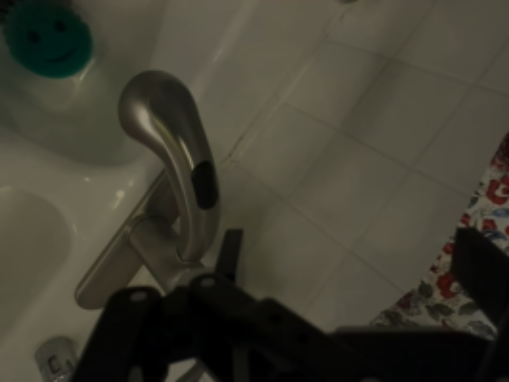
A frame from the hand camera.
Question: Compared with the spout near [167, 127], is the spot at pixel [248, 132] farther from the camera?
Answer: Yes

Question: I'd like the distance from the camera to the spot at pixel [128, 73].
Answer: ~56.6 cm

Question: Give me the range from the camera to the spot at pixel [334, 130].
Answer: ~48.4 cm

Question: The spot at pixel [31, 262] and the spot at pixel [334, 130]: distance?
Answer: ~42.0 cm

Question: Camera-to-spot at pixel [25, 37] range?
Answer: ~48.8 cm

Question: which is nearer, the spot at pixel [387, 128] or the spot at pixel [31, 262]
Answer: The spot at pixel [387, 128]

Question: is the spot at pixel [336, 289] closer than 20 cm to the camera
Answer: No

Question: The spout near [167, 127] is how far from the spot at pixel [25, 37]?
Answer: ~34.7 cm

